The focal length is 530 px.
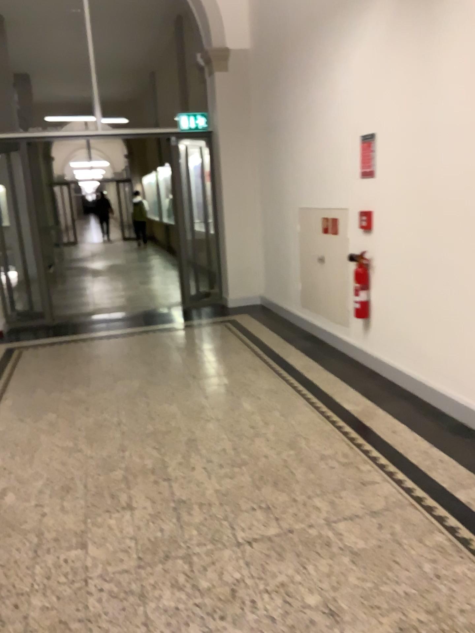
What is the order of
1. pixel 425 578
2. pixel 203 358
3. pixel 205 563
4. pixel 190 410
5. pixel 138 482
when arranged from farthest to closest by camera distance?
pixel 203 358, pixel 190 410, pixel 138 482, pixel 205 563, pixel 425 578

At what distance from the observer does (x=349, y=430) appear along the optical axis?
123 inches

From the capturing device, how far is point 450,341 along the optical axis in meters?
3.17

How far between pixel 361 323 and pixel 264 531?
2.26 metres

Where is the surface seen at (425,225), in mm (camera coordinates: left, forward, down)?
(-1164, 3271, -521)

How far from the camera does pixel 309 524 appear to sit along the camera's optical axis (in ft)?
7.41

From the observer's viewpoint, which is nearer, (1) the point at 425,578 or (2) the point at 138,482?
(1) the point at 425,578

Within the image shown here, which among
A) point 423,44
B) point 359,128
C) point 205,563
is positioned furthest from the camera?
point 359,128

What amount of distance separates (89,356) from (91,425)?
63.9 inches

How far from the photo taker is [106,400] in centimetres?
381

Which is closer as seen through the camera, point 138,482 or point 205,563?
point 205,563

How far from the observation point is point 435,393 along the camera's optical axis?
3.34 m

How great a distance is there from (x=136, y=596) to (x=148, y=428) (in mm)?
1452

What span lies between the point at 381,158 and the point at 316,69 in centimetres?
125

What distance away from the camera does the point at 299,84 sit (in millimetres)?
4801

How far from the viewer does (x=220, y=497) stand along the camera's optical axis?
8.29 feet

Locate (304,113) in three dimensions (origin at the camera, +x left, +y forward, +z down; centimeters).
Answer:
(-61, 477, -176)

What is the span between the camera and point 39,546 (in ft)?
7.28

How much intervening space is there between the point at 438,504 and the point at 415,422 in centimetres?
82

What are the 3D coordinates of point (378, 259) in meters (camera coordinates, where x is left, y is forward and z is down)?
(-1.03, 3.86, -0.36)

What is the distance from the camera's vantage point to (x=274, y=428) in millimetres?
3219

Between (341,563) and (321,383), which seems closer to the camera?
(341,563)

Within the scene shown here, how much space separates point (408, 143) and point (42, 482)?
2.93 metres
